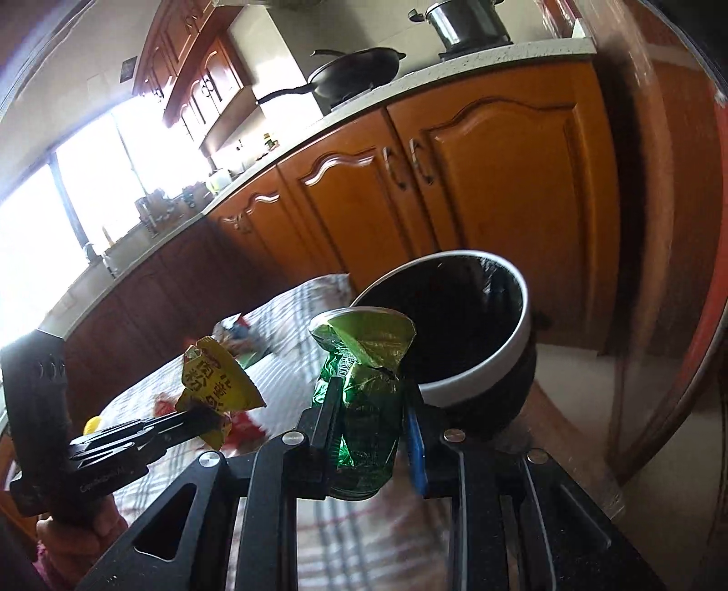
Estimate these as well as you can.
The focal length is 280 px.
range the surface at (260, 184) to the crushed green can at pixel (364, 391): 104.5cm
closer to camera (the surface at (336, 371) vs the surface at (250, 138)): the surface at (336, 371)
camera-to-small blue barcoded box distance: not in frame
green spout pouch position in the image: not visible
